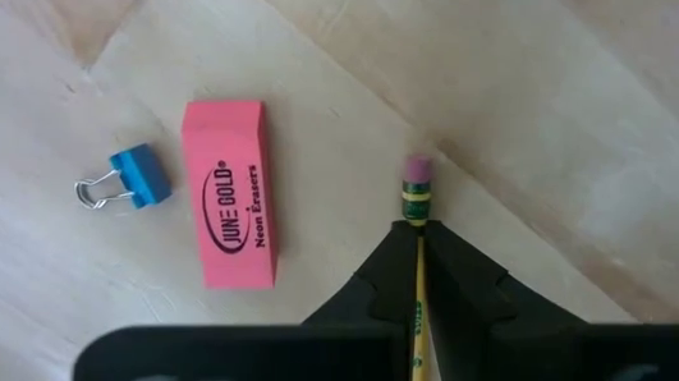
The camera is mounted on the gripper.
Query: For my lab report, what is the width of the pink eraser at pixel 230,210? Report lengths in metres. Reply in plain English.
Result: Something like 0.021 m.
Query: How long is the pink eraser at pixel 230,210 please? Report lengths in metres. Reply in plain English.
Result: Maybe 0.049 m.
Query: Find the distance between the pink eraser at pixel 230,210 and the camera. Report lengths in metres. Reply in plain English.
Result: Close to 0.105 m.
